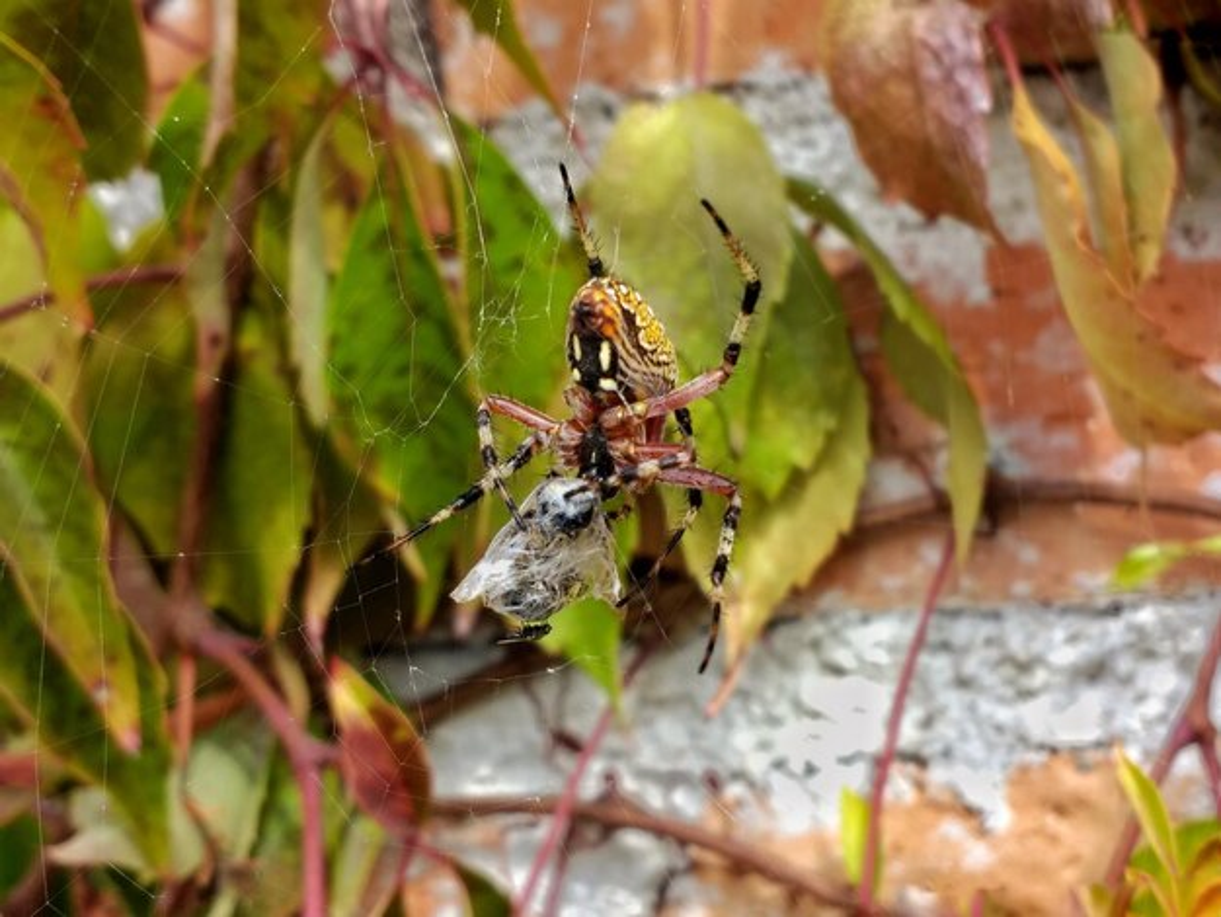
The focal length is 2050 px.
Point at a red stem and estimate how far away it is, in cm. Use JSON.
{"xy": [898, 720], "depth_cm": 26.3}
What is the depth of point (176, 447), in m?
0.251
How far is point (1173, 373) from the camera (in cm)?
23.1
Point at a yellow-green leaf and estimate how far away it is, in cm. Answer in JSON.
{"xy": [919, 367], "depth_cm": 26.0}
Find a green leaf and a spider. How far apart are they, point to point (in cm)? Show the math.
Green leaf: pixel (400, 375), depth ≈ 23.0 cm
Spider: pixel (621, 410), depth ≈ 21.7 cm
Offset across the image ≈ 2.5 cm
Depth offset = 23.0 - 21.7 = 1.3 cm
Distance = √(offset across the image² + depth offset²) = √(2.5² + 1.3²) = 2.8 cm
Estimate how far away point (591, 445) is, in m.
0.216
